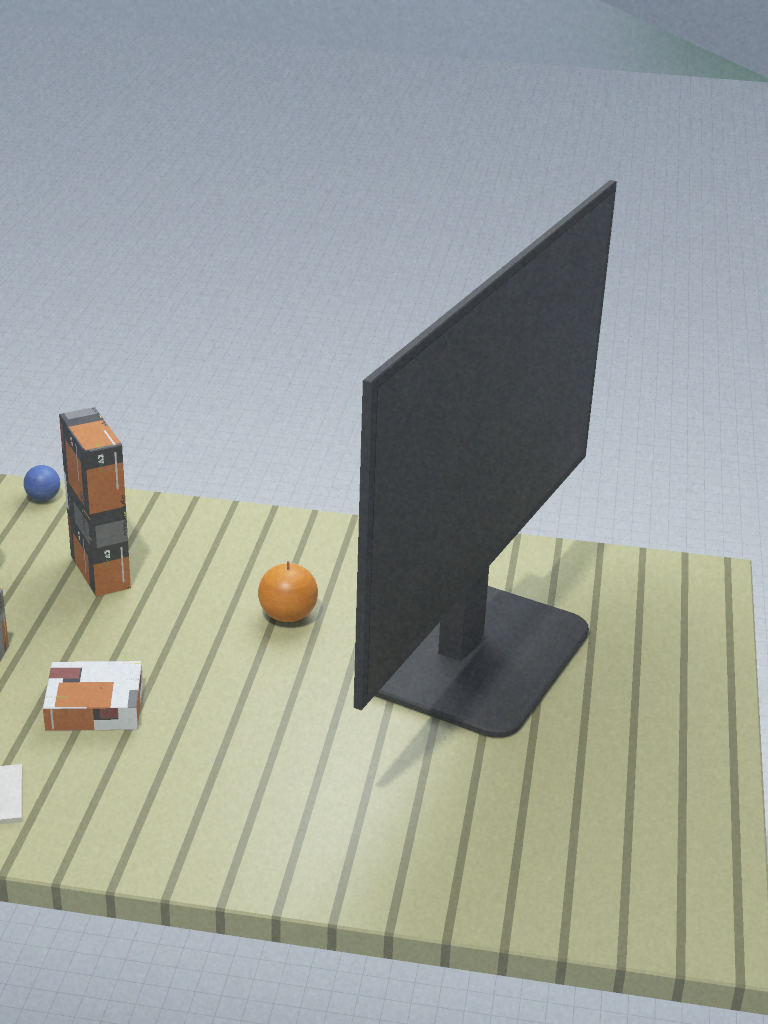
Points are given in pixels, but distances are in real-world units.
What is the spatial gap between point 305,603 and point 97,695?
24.2 centimetres

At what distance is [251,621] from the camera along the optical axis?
1.668 metres

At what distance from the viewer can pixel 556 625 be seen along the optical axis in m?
1.663

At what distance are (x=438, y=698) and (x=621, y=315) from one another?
2.623 metres

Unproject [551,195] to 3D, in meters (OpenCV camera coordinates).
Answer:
(0.491, -0.928, 4.731)

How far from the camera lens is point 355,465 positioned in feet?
11.007

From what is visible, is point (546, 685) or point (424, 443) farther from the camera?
point (546, 685)

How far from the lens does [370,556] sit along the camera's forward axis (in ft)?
4.270

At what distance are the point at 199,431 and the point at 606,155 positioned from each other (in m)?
2.145

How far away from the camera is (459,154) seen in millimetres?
5008

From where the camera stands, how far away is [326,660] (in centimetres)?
161.6

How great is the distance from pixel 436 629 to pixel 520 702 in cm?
14.0

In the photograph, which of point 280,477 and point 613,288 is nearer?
point 280,477

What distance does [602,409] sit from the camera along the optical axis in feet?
11.817

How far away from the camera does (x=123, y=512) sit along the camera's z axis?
5.447ft

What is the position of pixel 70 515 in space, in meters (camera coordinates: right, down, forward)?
(-0.334, 0.004, 1.720)

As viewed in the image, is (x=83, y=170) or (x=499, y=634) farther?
(x=83, y=170)
